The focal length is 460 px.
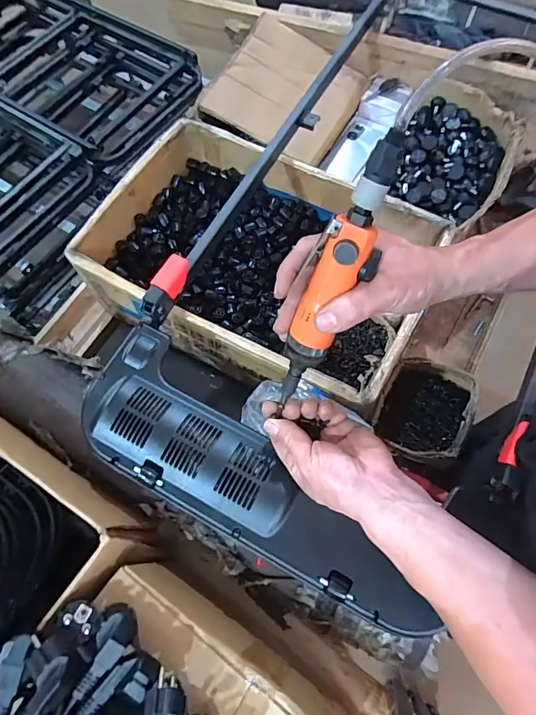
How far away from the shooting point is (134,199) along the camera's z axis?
784 millimetres

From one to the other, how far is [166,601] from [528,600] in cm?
32.3

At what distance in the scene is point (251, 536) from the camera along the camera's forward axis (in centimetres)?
48.8

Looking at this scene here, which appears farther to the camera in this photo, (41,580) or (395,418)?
(395,418)

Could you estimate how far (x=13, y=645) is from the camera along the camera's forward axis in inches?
15.34

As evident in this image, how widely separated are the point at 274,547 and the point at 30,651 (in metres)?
0.235

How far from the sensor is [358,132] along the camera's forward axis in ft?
2.974

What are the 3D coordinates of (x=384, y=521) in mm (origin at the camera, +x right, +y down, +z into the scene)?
(105, 148, 411)

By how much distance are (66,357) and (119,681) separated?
0.404 metres

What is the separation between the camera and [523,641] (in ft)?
1.124

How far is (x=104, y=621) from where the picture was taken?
40.8cm

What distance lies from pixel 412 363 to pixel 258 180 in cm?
39.5

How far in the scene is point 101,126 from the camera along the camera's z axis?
6.354 ft

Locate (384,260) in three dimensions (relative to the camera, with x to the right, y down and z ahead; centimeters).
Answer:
(9.9, -8.2, 38.5)

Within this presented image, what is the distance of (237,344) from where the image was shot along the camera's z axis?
644 millimetres

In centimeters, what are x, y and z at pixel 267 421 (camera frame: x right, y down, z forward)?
(0.0, 6.7, 48.1)

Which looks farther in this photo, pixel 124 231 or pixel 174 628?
pixel 124 231

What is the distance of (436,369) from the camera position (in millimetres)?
764

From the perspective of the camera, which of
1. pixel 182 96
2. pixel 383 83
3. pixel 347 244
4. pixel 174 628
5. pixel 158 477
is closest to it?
pixel 347 244

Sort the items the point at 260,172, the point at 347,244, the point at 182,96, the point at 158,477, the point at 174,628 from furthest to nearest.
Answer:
the point at 182,96, the point at 260,172, the point at 158,477, the point at 174,628, the point at 347,244

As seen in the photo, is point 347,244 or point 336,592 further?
point 336,592

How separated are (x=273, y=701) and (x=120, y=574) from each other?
0.612 ft

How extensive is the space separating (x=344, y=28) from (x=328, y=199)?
427 mm
